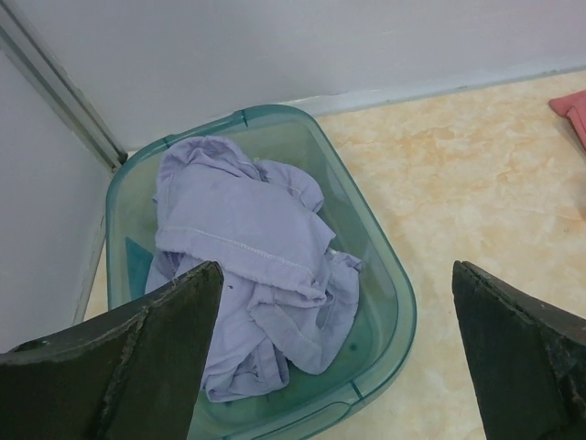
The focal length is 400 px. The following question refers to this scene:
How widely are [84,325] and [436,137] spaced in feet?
1.671

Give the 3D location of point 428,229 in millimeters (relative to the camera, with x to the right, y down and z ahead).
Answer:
(155, 11, 440)

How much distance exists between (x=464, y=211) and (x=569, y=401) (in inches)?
15.97

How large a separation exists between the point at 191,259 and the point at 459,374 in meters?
0.267

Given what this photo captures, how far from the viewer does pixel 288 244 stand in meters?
0.372

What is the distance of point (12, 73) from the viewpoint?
0.511m

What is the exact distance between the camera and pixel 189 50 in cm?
55.2

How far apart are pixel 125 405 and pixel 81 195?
0.573 m

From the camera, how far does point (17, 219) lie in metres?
0.479

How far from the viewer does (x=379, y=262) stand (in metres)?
0.344

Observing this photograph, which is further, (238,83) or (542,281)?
(238,83)

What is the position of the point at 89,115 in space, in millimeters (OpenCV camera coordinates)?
(-295, -152, 609)

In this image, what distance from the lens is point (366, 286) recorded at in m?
0.400

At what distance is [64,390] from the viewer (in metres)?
0.068

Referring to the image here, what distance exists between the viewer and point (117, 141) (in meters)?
0.663

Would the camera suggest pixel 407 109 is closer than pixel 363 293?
No

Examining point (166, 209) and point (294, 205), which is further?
point (166, 209)

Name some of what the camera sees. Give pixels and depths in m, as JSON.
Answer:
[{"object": "teal basin", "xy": [399, 312], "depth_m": 0.307}, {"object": "lilac cloth", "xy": [244, 238], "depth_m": 0.375}]
